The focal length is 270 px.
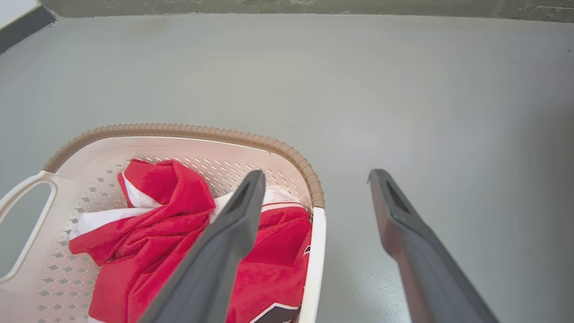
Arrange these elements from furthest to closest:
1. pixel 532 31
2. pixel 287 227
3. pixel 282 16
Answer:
pixel 282 16, pixel 532 31, pixel 287 227

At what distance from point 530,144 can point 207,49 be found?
57.0 cm

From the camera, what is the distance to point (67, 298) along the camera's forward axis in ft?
0.919

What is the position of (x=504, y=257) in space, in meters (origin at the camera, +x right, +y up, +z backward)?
(0.238, -0.106, -0.272)

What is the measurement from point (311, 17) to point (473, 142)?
0.373 m

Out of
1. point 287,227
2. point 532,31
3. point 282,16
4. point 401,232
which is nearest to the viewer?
point 401,232

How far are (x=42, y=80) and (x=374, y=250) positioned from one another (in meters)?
0.817

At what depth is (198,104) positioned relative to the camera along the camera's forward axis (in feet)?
1.588

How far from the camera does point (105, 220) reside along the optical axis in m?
0.286

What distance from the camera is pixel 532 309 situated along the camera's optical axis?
9.69 inches

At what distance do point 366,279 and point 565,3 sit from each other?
494mm

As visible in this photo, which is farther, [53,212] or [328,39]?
[328,39]

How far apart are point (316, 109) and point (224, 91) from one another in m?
0.178

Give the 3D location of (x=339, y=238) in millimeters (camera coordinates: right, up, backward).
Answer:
(63, -93, -320)

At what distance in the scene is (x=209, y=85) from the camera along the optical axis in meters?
0.499

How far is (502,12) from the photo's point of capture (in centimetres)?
38.5

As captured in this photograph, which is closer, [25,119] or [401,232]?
[401,232]

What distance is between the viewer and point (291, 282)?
231 mm

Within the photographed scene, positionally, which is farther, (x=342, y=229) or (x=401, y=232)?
(x=342, y=229)

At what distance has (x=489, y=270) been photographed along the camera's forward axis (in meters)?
0.270

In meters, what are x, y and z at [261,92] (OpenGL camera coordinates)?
(-0.043, 0.118, -0.461)

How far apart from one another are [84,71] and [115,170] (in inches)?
18.03

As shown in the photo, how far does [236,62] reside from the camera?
0.510 metres
